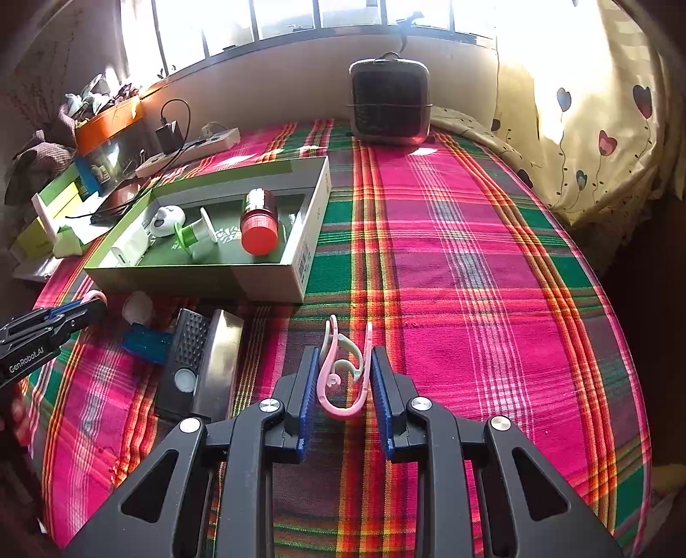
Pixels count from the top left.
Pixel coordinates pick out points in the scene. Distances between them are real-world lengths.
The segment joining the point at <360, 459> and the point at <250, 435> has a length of 0.066 metres.
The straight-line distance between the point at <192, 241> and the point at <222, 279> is 0.078 metres.
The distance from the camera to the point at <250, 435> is 0.064 metres.
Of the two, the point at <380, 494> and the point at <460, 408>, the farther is the point at <460, 408>.
